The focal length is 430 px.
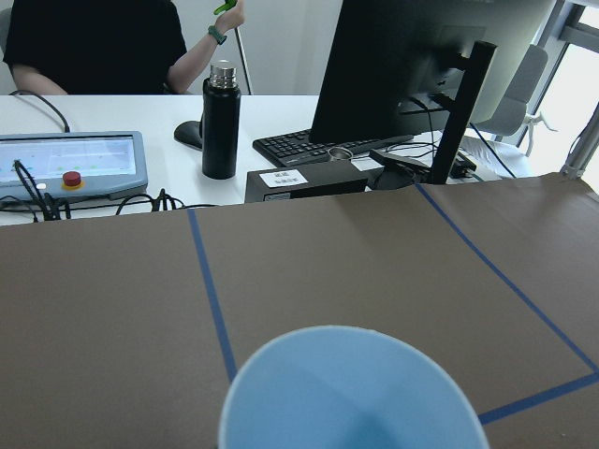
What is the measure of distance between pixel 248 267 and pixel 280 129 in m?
0.650

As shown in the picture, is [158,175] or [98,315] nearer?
[98,315]

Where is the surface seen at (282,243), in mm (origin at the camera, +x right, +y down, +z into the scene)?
(-24, 29, 595)

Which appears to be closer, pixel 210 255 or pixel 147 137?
pixel 210 255

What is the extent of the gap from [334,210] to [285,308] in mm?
223

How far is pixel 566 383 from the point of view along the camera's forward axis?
471mm

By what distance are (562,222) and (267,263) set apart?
1.755 feet

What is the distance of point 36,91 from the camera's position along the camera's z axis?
121.6 centimetres

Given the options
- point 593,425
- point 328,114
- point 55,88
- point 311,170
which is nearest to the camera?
point 593,425

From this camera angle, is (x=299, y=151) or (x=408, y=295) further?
(x=299, y=151)

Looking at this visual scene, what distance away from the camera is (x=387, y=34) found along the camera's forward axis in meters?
0.702

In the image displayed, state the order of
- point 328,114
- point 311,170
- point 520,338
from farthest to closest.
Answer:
point 311,170, point 328,114, point 520,338

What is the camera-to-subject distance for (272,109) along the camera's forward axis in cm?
121.6

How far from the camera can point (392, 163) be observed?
0.941 metres

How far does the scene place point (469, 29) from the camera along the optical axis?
0.788 metres

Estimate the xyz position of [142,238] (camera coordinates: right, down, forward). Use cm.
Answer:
(-20.4, 2.0, 56.3)

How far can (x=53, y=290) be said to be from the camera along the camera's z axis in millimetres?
474

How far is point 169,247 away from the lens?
0.557 meters

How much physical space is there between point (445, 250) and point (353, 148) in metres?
0.487

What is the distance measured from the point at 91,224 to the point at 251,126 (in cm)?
61.4

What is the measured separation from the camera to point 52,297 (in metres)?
0.465

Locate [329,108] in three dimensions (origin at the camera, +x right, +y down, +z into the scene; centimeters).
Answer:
(5.2, -19.7, 74.7)

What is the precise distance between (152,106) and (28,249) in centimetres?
69.7
